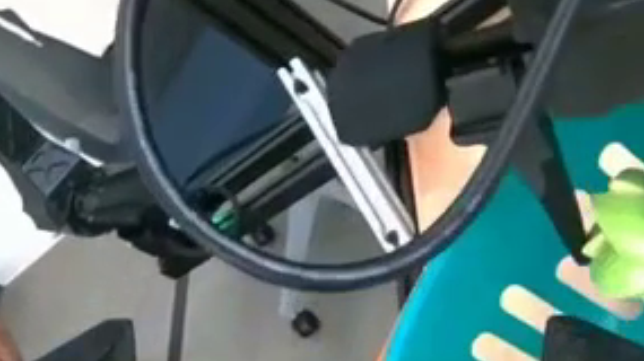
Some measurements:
Point (265,39) is how far from point (346,177) in centimetres? Answer in JSON.
Answer: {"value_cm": 10.5}
what depth is point (247,280) at
Answer in centimetres. Answer in JSON.
Answer: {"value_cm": 221.6}
Need to know the nearer one: point (102,231) or point (7,296). Answer in JSON.
Answer: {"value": "point (102,231)"}
How far away from the viewer does point (265,39) sit in centimetres? Answer in JSON.
Answer: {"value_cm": 48.4}
If I drew a straight line from point (362,253) to point (102,231), how long would it be in centimetres? Answer in JSON.
Answer: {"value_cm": 123.0}
Point (362,253) or point (346,177), farther from camera? Answer in JSON.
Answer: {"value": "point (362,253)"}
So how far away from us is point (148,215) in this picture in centimetres? Answer in JSON.
Answer: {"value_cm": 64.6}
